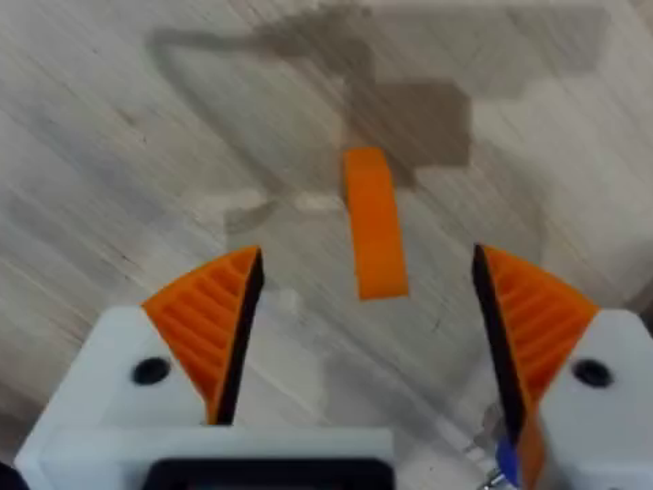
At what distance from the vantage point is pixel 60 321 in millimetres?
296

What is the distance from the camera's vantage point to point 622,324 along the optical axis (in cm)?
15.6

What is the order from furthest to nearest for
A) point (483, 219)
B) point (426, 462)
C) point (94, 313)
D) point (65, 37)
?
point (426, 462) → point (94, 313) → point (483, 219) → point (65, 37)

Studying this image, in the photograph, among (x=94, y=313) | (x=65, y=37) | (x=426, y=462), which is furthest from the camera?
(x=426, y=462)

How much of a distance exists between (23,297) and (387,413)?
225mm

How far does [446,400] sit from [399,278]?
0.547ft

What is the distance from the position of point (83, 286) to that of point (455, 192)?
21.2 centimetres

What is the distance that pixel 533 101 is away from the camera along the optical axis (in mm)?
246

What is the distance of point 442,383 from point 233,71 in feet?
0.724

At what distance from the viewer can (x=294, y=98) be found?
0.246 m

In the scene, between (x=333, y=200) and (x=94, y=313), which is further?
(x=94, y=313)

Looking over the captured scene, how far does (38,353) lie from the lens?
305mm

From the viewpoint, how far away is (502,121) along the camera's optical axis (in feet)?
0.819

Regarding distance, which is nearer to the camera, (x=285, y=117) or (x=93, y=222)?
(x=285, y=117)

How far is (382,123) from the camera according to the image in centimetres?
25.1

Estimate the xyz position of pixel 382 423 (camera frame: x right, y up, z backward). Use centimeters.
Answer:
(3.7, -11.7, -32.6)

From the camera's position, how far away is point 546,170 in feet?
0.851

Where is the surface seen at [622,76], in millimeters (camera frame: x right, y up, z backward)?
(149, 85, -240)

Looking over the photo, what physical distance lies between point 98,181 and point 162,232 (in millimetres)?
40

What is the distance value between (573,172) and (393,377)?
6.34 inches

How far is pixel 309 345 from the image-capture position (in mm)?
302

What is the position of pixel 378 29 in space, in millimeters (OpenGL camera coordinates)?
(25, 103, -234)

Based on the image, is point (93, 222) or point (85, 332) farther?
point (85, 332)
